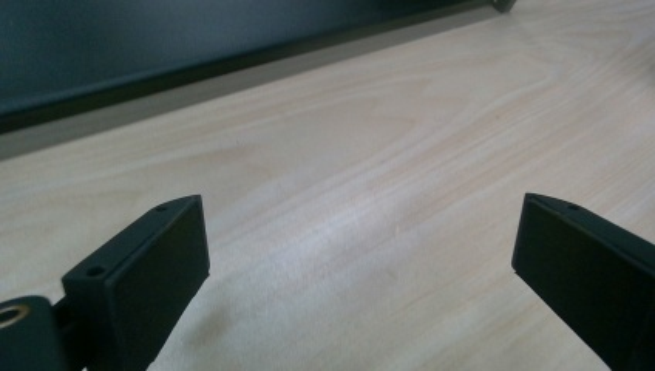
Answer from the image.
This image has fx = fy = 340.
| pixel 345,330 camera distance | 12.6 centimeters |
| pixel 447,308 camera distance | 13.4 centimeters |
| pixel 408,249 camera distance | 14.4 centimeters |
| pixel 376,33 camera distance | 20.3 centimeters |
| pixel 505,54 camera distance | 21.6 centimeters |
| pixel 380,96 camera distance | 18.1 centimeters |
